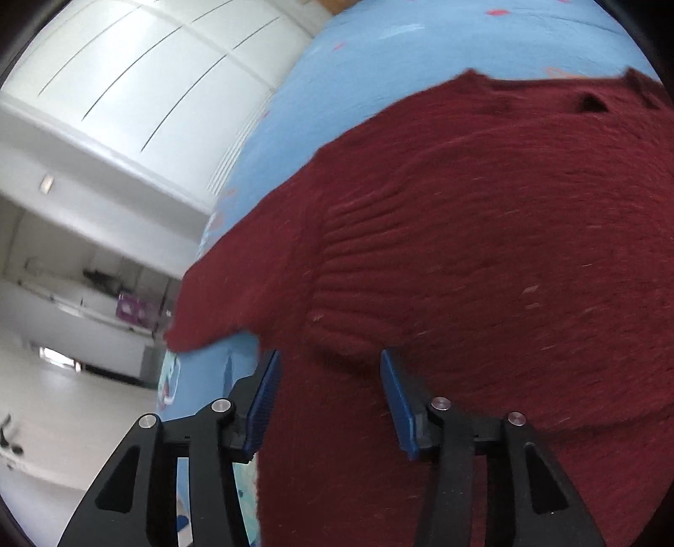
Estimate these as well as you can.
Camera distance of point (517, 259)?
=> About 3.7 inches.
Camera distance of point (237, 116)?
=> About 32.1 inches.
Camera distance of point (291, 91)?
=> About 16.2 inches.
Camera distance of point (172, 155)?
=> About 26.0 inches.
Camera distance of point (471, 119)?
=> About 5.0 inches.
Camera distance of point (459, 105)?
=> About 5.4 inches.
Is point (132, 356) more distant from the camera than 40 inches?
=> Yep.
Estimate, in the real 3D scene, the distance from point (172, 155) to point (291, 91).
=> About 20.3 inches.
